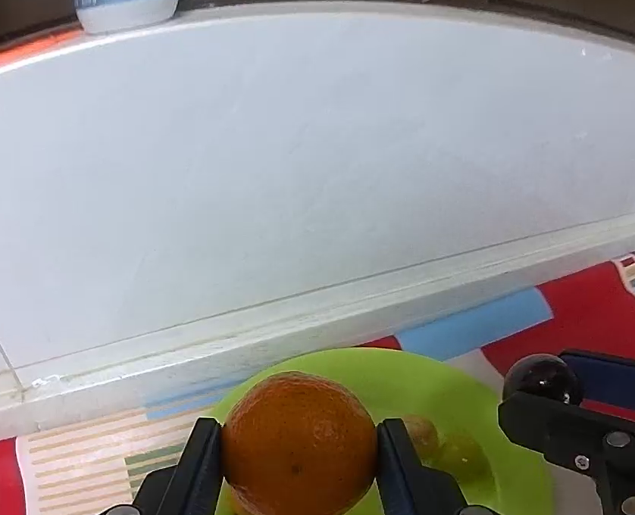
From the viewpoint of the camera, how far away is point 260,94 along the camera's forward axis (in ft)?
0.803

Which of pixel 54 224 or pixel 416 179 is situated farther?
pixel 416 179

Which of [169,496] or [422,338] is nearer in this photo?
[169,496]

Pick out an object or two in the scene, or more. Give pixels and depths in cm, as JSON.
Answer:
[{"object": "white tiled wall", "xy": [229, 177], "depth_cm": 26.2}, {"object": "green plate", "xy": [517, 480], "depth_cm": 23.6}]

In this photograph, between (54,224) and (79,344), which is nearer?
(54,224)

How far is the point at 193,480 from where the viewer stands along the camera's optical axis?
0.084 meters

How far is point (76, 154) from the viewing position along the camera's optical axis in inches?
8.59

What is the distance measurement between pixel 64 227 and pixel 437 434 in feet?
0.823

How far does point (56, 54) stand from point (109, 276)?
134 millimetres

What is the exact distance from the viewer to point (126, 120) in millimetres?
222

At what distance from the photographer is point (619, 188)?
42.2cm

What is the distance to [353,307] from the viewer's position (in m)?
0.335

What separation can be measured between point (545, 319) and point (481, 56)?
0.229 metres

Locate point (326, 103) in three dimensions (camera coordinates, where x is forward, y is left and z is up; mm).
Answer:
(262, -6, 91)

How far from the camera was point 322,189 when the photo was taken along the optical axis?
290 mm

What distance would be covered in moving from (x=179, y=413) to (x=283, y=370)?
77 millimetres

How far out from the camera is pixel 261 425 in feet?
0.345

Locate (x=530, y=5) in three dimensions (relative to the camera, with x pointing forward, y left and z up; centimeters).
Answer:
(35.0, -19.5, 23.6)
